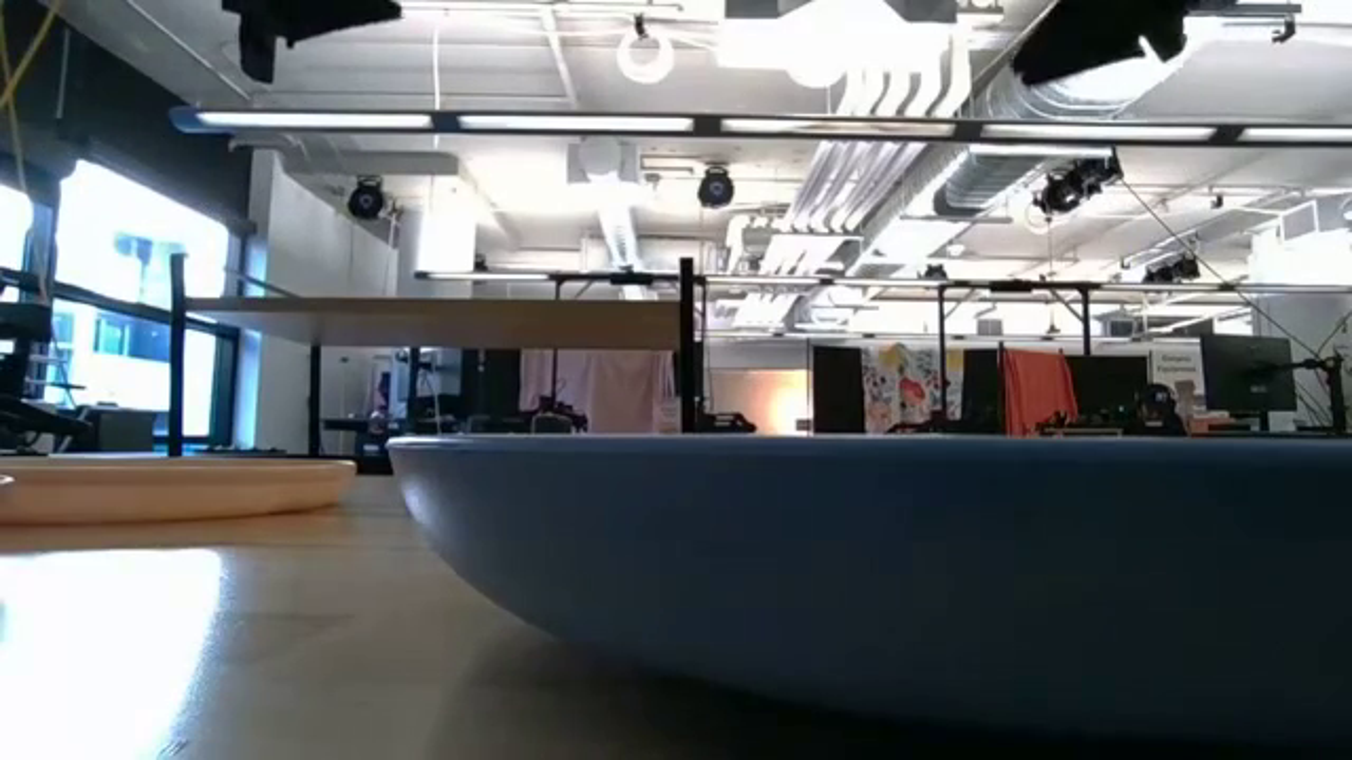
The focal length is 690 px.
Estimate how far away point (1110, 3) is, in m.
0.428
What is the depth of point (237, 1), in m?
0.434
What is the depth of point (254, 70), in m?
0.491
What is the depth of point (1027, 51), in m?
0.481
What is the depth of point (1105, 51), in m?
0.486
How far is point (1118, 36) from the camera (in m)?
0.482
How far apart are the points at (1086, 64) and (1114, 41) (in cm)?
2.1
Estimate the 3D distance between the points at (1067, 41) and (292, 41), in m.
0.522
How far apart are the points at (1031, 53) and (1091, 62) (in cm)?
5.0
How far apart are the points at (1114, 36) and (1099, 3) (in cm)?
5.0
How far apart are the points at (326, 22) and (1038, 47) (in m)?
0.485
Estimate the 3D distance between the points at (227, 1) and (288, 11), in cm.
3.5
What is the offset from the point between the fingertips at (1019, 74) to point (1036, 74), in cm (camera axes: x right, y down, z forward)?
1.5, -0.2, 0.5
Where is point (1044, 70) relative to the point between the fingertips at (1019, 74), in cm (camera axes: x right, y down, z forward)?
1.9, -0.4, 0.1
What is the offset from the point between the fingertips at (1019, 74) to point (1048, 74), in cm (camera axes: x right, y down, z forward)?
2.2, 0.0, 0.0
